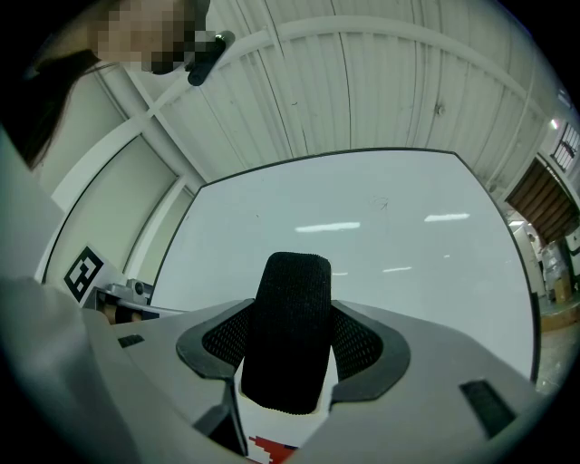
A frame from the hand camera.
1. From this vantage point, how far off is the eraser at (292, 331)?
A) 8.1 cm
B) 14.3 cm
A)
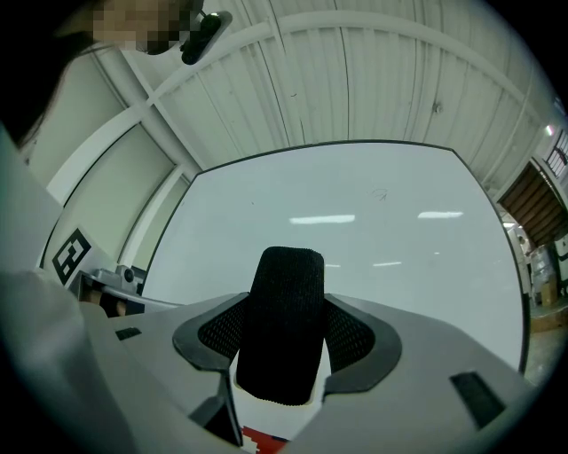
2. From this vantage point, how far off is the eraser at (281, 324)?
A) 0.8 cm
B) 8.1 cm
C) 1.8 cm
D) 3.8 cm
B)
